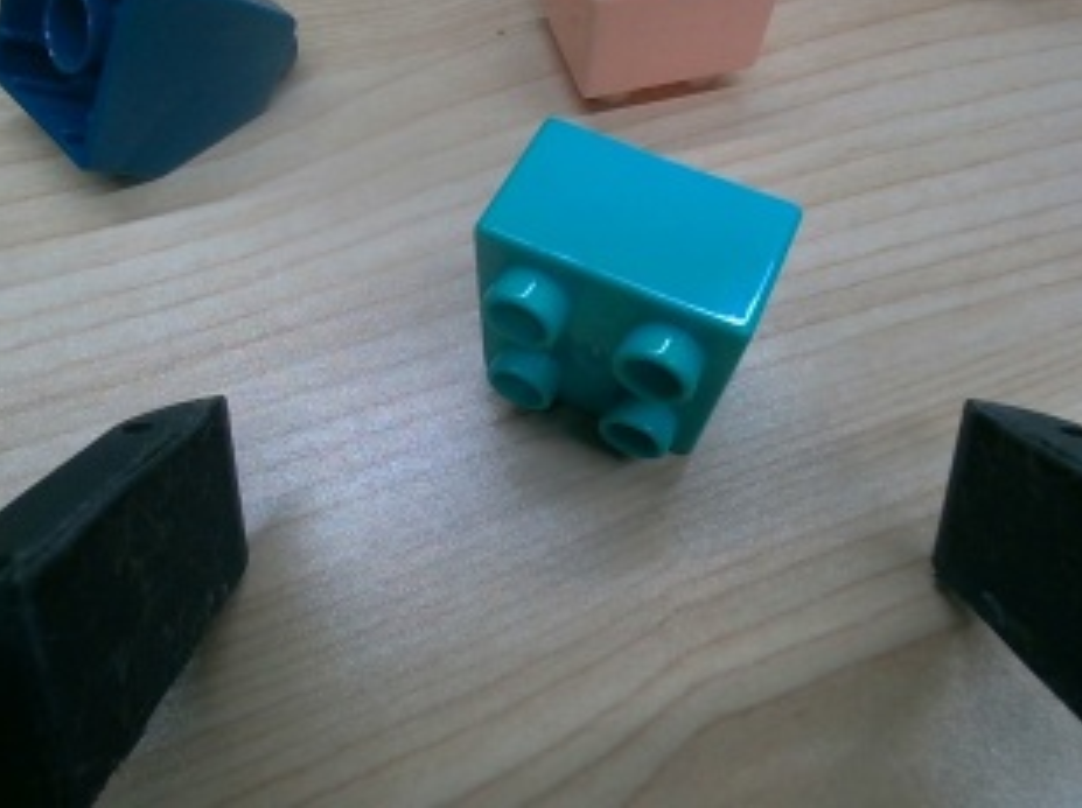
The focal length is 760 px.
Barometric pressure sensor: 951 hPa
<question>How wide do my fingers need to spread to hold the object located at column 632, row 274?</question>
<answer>3.1 cm</answer>
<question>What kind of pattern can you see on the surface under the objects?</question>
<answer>Wavy wood grain lines</answer>
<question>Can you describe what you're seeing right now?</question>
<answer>A teal toy building block with round studs lies on a light wooden surface between two dark gripper fingers, with parts of a blue block and a pink block behind it.</answer>
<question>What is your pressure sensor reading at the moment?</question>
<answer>The barometric pressure sensor reads 951 hPa.</answer>
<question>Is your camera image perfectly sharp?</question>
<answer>No, the image is somewhat soft and grainy.</answer>
